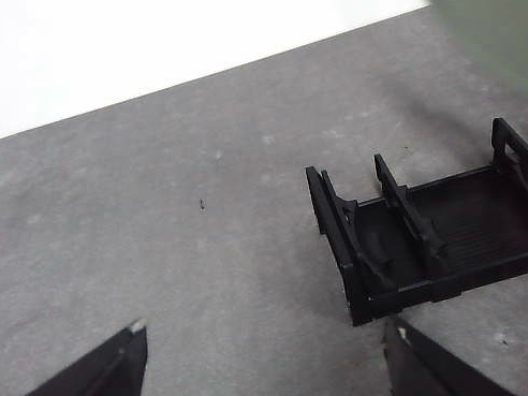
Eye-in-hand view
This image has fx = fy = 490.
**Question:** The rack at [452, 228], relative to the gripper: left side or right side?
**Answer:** From the hand's current position, the rack at [452, 228] is to the right.

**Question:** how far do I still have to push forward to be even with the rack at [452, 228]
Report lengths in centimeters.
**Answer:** The rack at [452, 228] lies ahead of the gripper tips, along the gripper axis, by 30.2 centimetres.

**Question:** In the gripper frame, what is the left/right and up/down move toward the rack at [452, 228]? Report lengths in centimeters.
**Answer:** To line the gripper up with the rack at [452, 228] in its own frame, it should move 16.5 centimetres to the right and 9.2 centimetres down.

